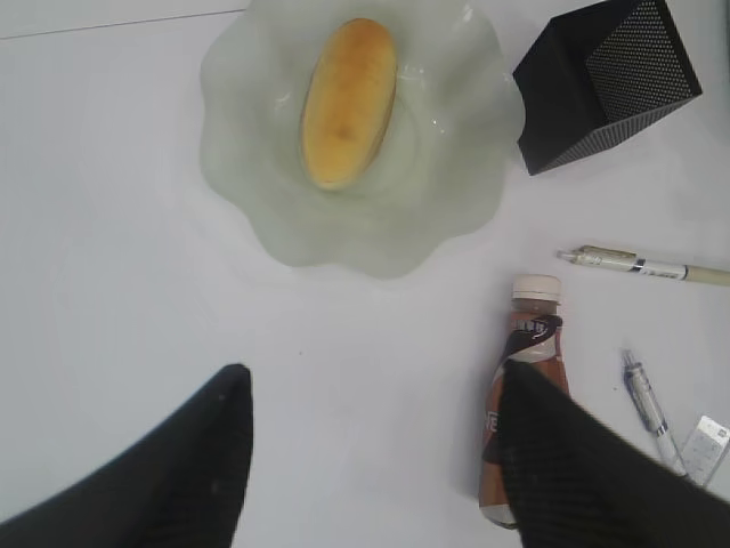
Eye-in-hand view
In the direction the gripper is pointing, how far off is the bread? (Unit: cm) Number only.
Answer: 26.6
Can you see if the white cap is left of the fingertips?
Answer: no
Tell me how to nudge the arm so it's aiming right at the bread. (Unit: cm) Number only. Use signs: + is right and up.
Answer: [-1.6, +2.5]
